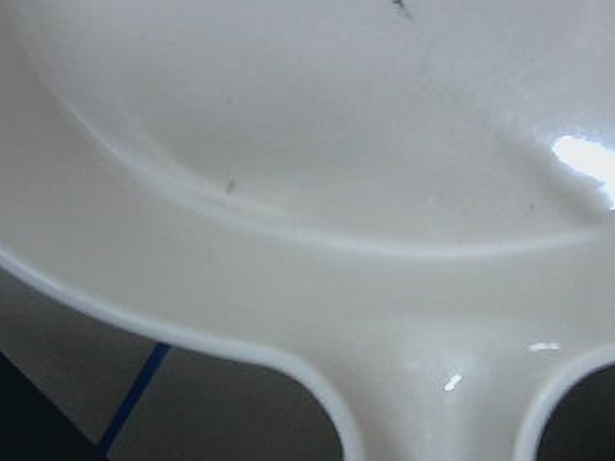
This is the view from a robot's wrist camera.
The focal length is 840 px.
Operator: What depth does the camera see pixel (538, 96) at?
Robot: 168 mm
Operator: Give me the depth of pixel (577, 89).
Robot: 166 mm
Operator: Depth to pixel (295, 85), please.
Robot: 178 mm
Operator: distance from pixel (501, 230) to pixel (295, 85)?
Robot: 53 mm
